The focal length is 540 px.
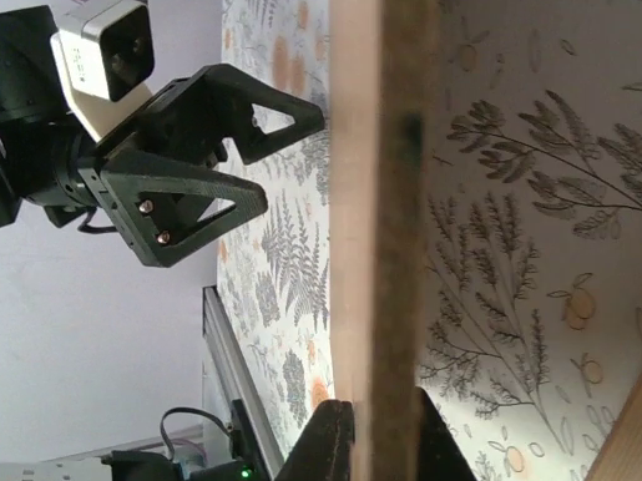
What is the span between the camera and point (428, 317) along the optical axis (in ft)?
0.771

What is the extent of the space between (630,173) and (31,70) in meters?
0.326

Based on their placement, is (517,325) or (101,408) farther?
(101,408)

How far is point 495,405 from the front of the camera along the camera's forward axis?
19.7 centimetres

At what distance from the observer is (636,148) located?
0.134m

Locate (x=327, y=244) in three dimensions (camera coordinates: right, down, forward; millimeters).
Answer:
(5, 3, 341)

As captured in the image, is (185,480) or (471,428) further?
(185,480)

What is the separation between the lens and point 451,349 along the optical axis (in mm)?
221

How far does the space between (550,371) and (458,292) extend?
5.2 centimetres

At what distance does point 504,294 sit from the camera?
18.7 cm

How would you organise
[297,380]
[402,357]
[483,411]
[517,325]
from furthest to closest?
[297,380], [483,411], [517,325], [402,357]

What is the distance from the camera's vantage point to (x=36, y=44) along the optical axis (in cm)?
32.1

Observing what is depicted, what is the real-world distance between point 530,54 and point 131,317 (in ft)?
2.283

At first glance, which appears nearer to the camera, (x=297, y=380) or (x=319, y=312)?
(x=319, y=312)

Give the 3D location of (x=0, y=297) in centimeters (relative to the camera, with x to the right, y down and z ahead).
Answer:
(-39.2, 7.0, 67.8)

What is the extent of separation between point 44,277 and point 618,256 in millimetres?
691

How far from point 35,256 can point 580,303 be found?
2.179 ft

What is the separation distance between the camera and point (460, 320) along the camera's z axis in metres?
0.213

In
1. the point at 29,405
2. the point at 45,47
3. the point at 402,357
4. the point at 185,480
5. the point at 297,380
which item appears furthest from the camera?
the point at 29,405

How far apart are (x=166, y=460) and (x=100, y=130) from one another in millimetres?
353

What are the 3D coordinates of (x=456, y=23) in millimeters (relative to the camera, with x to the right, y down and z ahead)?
(51, -82, 198)

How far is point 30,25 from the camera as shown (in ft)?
1.042

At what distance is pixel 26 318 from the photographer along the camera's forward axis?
703 millimetres
